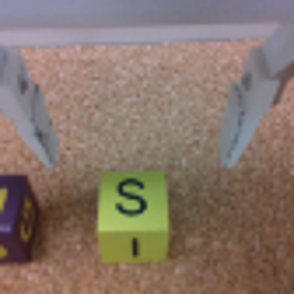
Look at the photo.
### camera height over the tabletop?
roughly 0.191 m

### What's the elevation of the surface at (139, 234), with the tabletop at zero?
roughly 0.030 m

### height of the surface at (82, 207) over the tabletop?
roughly 0.000 m

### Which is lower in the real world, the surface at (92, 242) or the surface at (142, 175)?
the surface at (92, 242)

